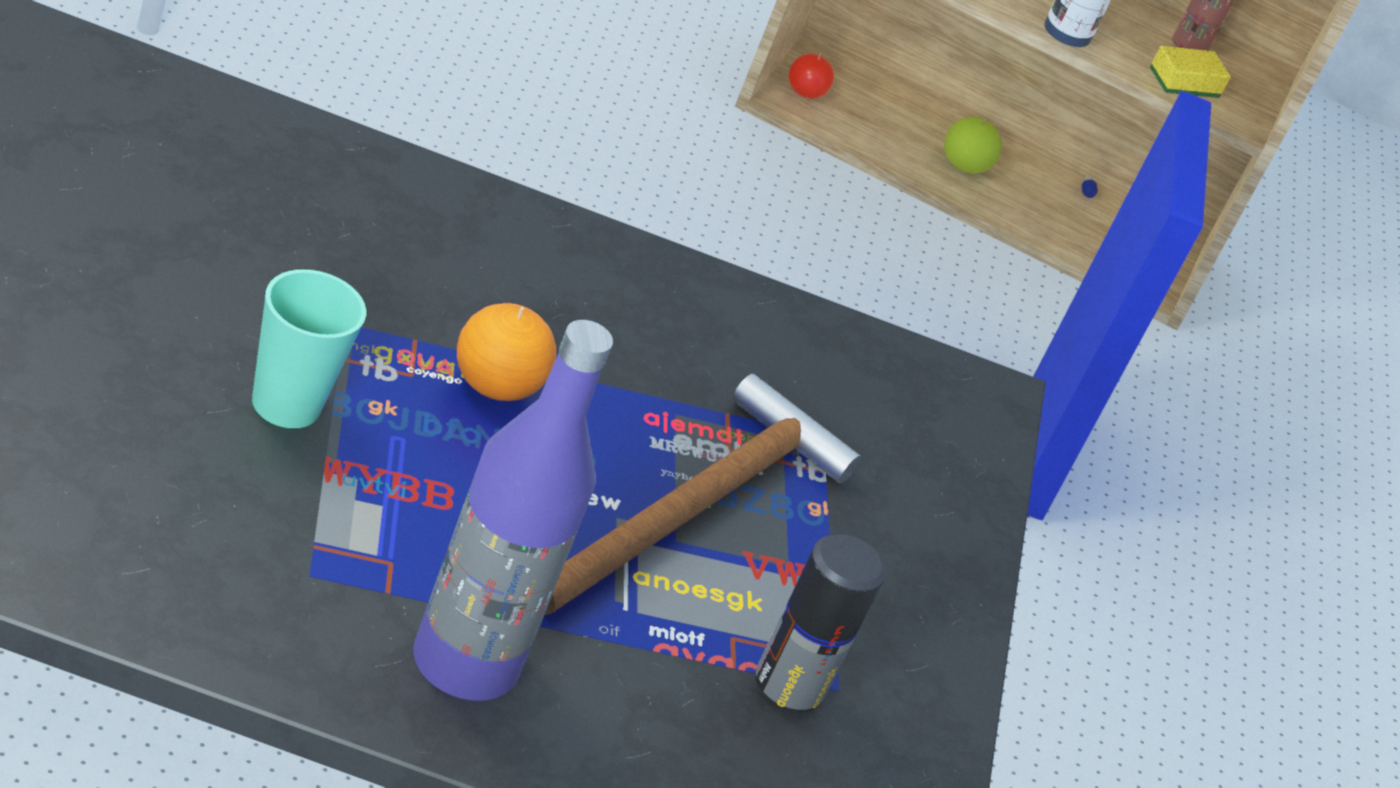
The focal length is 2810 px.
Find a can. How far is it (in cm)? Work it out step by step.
Location: (819, 622)
Opposite edges: (786, 606), (853, 639)
Apparent size = √((853 - 786)² + (639 - 606)²) = 75 px
True size ≈ 5.2 cm
Depth = focal length · true size / apparent size = 2810 · 5.2 / 75 = 194.8 cm
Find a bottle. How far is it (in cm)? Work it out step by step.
Location: (515, 531)
Opposite edges: (470, 488), (577, 530)
Apparent size = √((577 - 470)² + (530 - 488)²) = 115 px
True size ≈ 7.4 cm
Depth = focal length · true size / apparent size = 2810 · 7.4 / 115 = 180.8 cm
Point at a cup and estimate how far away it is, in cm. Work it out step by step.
Location: (303, 344)
Opposite edges: (262, 416), (329, 275)
Apparent size = √((329 - 262)² + (416 - 275)²) = 156 px
True size ≈ 11.4 cm
Depth = focal length · true size / apparent size = 2810 · 11.4 / 156 = 205.3 cm
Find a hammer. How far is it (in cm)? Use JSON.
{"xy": [711, 485], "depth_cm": 211.0}
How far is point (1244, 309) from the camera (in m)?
3.95
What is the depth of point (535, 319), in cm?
212.2
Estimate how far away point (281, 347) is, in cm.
199.5
